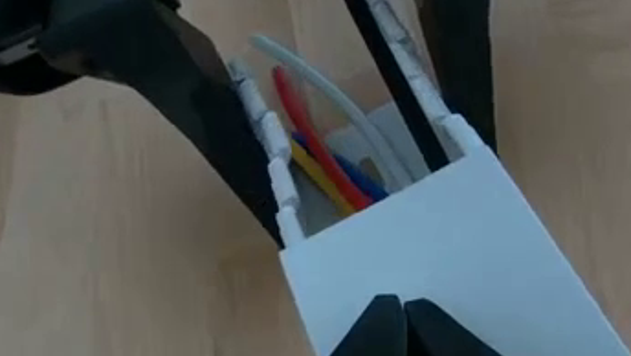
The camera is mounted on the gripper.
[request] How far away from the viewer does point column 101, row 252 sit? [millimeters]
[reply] approximately 219 mm
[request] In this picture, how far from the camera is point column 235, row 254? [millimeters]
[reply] approximately 201 mm
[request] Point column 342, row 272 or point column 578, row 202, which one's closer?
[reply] point column 342, row 272
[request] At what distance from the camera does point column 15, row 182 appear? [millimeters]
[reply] approximately 250 mm
